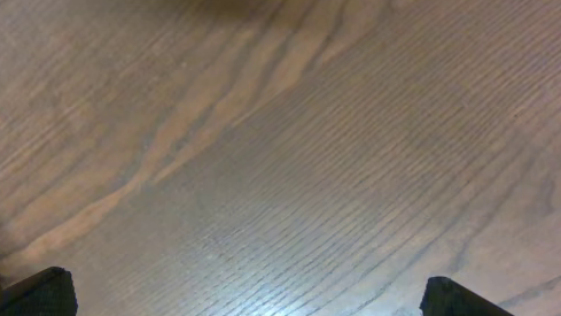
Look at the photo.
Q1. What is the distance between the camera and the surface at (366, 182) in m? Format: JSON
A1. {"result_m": 0.28}

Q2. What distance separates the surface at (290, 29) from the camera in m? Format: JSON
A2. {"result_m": 0.28}

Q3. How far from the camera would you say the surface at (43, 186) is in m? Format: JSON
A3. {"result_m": 0.28}

